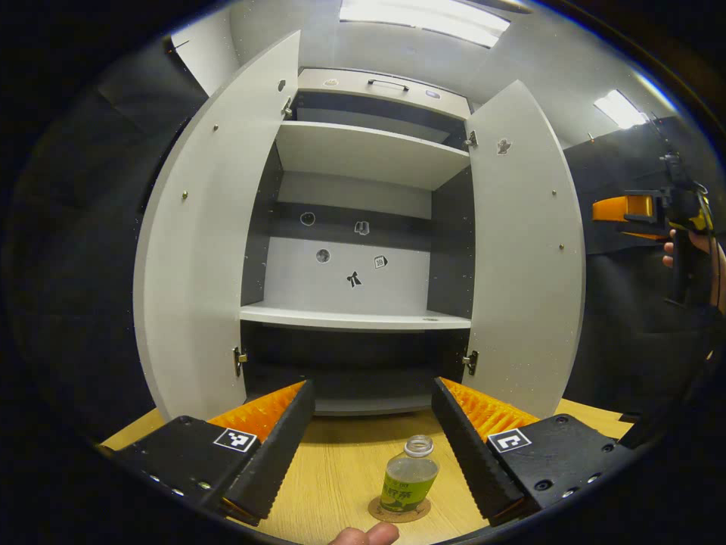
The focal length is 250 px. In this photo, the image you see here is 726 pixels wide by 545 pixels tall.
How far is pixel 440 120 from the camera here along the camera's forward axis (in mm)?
512

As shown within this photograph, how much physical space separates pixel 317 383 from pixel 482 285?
44.3 cm

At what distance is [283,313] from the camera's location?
1.359 feet

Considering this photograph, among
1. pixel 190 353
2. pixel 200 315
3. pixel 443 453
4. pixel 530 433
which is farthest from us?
pixel 443 453

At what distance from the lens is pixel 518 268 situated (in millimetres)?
345

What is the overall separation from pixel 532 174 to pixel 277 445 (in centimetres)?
47.1

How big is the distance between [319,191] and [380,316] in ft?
1.402

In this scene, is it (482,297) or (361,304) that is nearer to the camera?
(482,297)

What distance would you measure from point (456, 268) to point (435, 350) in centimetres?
25.3

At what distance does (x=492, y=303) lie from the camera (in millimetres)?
402

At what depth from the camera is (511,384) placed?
0.315 m

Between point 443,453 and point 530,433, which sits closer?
point 530,433

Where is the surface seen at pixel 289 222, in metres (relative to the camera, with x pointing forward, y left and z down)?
(0.638, 0.203, -0.156)

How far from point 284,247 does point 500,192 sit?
0.539 m

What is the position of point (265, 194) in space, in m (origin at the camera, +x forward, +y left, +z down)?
(0.490, 0.218, -0.195)

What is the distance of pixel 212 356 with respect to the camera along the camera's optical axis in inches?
9.61

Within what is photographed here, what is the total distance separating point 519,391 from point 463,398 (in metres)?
0.307

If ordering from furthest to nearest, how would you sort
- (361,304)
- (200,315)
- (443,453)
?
1. (361,304)
2. (443,453)
3. (200,315)

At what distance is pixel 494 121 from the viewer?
14.59 inches

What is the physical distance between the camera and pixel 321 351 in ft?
2.134

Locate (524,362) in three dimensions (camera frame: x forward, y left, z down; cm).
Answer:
(30.1, -25.3, 16.3)

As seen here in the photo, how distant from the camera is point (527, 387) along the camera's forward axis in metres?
0.279

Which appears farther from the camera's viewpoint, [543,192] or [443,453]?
[443,453]
